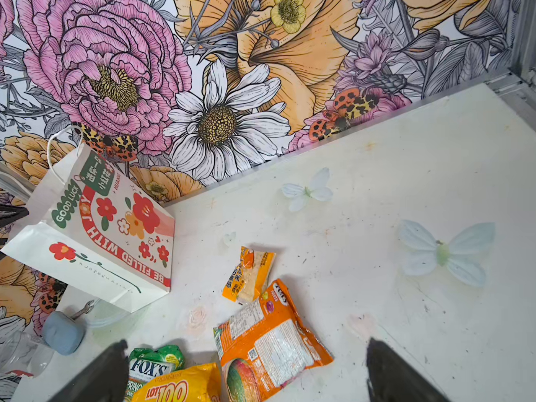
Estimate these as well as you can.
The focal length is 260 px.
- Is the large green snack packet @ x=150, y=363 closer to the image's left edge than to its right edge?
- yes
- To carry the red-and-yellow packet @ x=267, y=346 over to the large green snack packet @ x=150, y=363, should the arm head toward the right side of the frame?
- no
